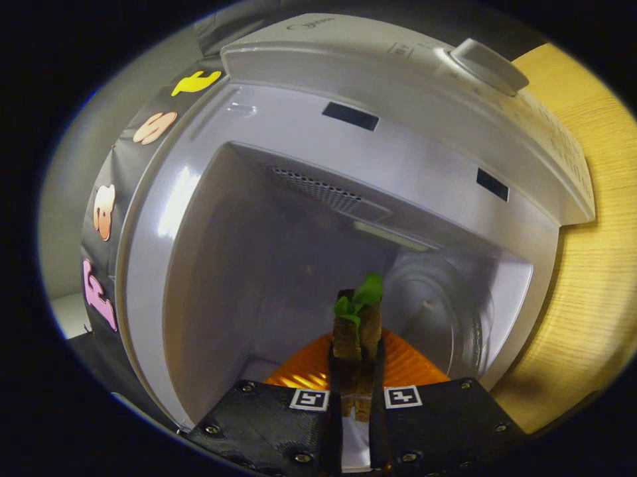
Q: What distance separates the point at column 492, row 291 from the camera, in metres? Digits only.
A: 0.104
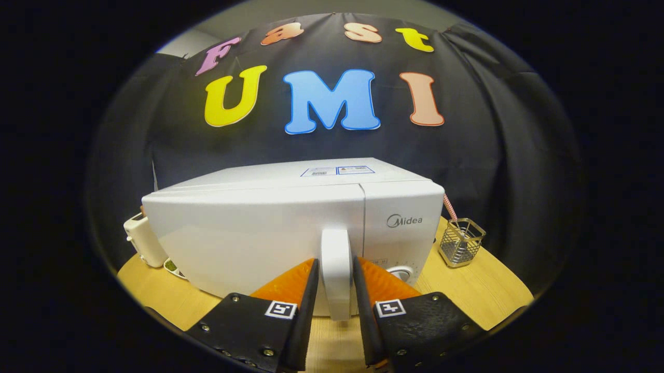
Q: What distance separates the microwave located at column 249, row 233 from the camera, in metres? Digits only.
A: 0.129
